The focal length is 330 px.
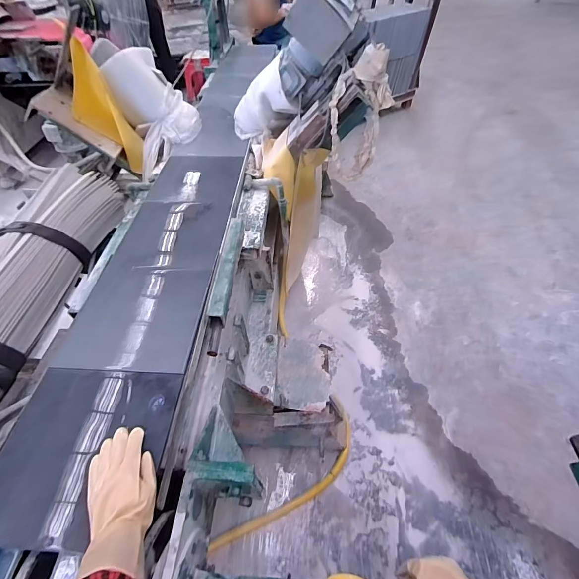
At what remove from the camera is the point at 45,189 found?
42.22 inches

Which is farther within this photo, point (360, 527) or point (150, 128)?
point (150, 128)

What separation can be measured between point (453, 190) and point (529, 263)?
2.254ft

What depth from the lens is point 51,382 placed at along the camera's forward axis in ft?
2.104

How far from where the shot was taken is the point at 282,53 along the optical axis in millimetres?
1148

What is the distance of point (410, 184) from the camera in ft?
7.536

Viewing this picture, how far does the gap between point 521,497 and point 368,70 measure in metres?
1.546

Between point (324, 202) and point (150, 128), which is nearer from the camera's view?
point (150, 128)

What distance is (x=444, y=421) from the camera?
4.380 feet

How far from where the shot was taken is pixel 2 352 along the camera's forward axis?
2.695ft

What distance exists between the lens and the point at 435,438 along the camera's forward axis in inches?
51.20

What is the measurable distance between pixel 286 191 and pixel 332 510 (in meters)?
1.179

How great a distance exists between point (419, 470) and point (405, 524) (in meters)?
0.191

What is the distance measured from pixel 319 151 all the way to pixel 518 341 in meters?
1.297

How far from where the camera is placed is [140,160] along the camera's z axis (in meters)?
1.315

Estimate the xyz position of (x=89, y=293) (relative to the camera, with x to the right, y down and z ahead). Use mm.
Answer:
(-506, 9, 825)

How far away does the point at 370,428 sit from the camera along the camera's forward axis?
51.91 inches

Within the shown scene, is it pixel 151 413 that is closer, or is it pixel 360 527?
pixel 151 413

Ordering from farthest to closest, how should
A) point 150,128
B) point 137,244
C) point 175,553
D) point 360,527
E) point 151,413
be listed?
point 150,128 → point 360,527 → point 137,244 → point 151,413 → point 175,553

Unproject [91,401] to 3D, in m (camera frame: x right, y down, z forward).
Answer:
(-0.410, 0.233, 0.675)

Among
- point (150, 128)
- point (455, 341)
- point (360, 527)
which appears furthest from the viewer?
point (455, 341)

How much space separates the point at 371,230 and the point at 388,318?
26.15 inches

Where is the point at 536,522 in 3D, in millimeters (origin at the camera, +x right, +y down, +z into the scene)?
(846, 798, 1118)
